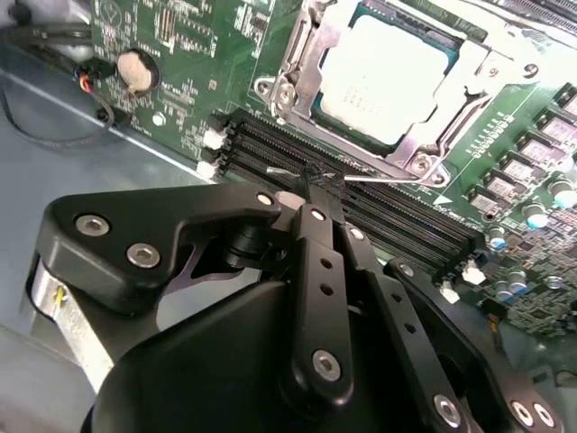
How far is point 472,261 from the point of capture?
0.177 meters

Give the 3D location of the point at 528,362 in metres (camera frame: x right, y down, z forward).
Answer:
(0.133, 0.081, 0.195)

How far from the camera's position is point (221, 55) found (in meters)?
0.169

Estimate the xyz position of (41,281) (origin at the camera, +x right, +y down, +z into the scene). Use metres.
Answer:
(-0.050, 0.014, 0.072)

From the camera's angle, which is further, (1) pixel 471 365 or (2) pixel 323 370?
(1) pixel 471 365

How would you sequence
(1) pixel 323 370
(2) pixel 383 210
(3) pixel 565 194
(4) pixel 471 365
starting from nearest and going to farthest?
(1) pixel 323 370
(4) pixel 471 365
(3) pixel 565 194
(2) pixel 383 210

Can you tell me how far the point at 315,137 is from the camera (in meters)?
0.178

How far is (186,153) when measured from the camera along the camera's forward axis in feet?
0.700

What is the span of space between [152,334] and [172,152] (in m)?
0.164

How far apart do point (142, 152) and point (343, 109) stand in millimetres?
121

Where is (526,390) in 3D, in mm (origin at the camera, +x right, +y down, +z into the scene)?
(58, 42, 85)

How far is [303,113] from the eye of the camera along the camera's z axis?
0.542 feet

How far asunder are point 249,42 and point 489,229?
0.480 ft

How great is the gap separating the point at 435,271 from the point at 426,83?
0.107 m

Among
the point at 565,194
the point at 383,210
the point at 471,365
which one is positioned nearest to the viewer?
the point at 471,365

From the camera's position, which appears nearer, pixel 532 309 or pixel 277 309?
pixel 277 309

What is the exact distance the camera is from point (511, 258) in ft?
0.601

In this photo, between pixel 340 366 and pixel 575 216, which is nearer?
pixel 340 366

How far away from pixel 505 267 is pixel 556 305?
37mm

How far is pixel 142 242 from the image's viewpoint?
74 millimetres

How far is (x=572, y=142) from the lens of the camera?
5.52 inches

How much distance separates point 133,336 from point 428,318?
80 millimetres

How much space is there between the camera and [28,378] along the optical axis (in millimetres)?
119
